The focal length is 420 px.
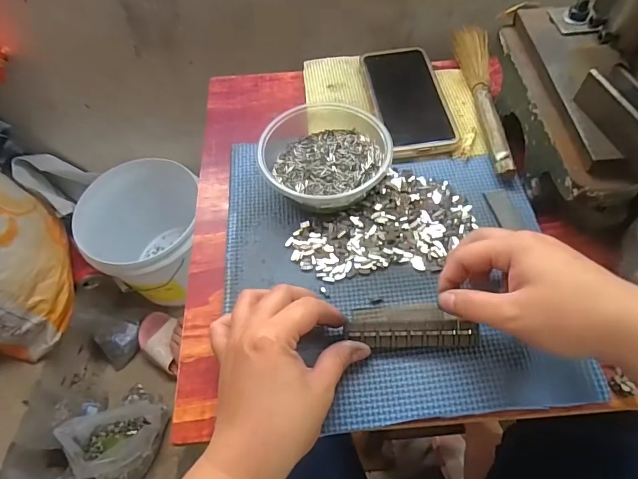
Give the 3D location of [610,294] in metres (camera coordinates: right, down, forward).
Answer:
(0.153, 0.029, 0.219)

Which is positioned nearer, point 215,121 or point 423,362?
point 423,362

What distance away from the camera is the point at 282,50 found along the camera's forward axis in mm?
688

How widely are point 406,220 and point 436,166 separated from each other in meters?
0.080

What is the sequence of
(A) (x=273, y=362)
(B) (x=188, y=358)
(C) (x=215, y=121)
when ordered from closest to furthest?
(A) (x=273, y=362) < (B) (x=188, y=358) < (C) (x=215, y=121)

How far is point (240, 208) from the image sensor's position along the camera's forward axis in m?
0.395

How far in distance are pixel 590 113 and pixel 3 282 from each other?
90.4 cm

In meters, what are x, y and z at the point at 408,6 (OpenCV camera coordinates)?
(0.129, -0.335, 0.606)

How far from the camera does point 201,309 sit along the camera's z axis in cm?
35.3

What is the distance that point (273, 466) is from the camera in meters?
0.245

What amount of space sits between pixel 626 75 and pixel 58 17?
2.628 feet

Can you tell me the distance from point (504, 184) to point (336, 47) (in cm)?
40.6

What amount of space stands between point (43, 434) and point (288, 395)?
32.86 inches

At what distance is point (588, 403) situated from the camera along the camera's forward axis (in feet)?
0.969

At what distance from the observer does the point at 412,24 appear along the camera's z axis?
2.039 ft

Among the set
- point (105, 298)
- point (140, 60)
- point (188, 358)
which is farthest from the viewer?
point (105, 298)

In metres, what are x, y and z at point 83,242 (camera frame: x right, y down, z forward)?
(-0.542, 0.007, 0.986)

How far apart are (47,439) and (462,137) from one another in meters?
0.939

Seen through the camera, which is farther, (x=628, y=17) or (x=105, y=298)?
(x=105, y=298)

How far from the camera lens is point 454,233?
36.0cm

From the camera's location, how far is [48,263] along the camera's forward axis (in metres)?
0.838

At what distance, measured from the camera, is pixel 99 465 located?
754 millimetres

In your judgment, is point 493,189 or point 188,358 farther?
point 493,189
